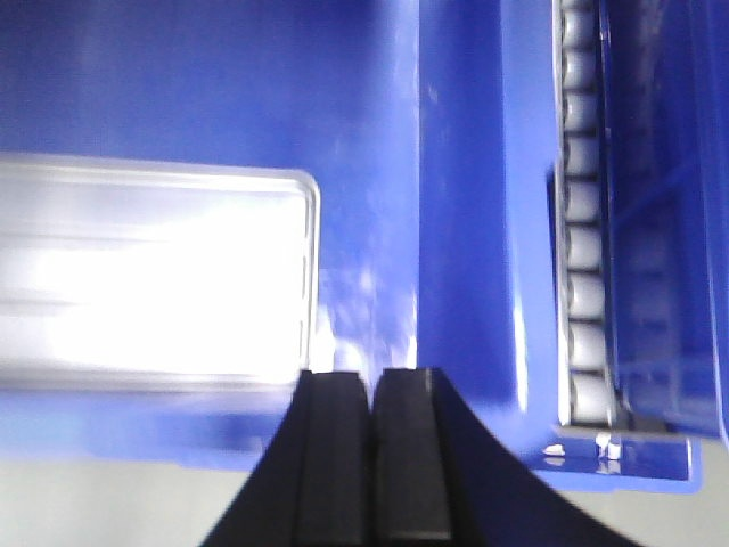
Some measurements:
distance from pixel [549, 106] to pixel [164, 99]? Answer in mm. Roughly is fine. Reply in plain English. Straight-line distance, pixel [549, 106] to pixel [164, 99]: 256mm.
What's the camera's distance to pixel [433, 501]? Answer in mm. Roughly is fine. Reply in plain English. In this image, the depth of pixel [433, 501] is roughly 75mm.
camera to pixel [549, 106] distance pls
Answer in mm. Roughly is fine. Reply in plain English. Pixel [549, 106] has a depth from the camera of 232mm.
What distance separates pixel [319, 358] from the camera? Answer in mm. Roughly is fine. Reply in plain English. The camera is separated from pixel [319, 358] by 340mm.
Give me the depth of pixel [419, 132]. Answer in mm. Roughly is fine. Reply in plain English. The picture puts pixel [419, 132] at a depth of 392mm.
